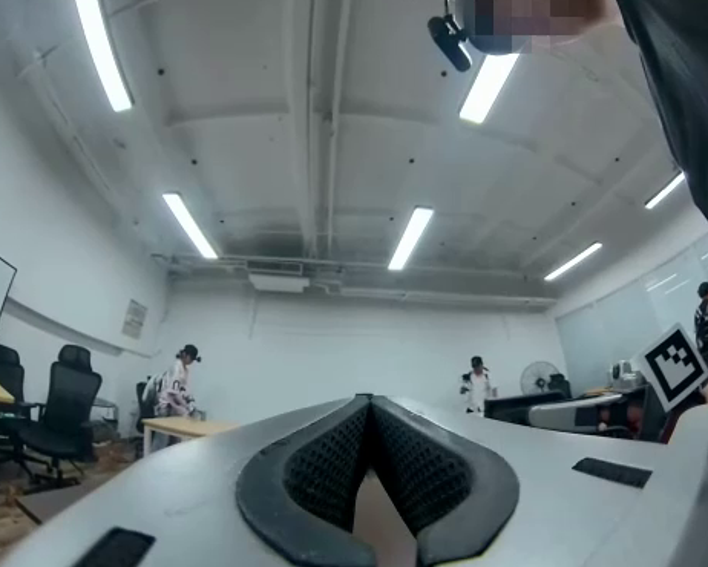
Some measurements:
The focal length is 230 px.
What's the z-distance of point column 282, row 166 from the camera in meters? Return JSON.

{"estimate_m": 2.60}

Which one's nearer, point column 481, row 324 or point column 535, row 222? Return JSON.

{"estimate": "point column 535, row 222"}

Which is farther from the spot the photo was taken from, point column 359, row 98 or point column 557, row 324? Return JSON.

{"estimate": "point column 557, row 324"}

how far away is point column 515, row 287 from the camera in this shot
Give it in meters. Return JSON.

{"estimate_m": 4.65}

Work out how far point column 393, row 112 is from the camera's viewpoint. Give it in meters. Return JSON.

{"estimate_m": 2.10}

need distance point column 535, row 222 to point column 393, row 112
Give it in meters. Return JSON.

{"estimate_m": 3.33}

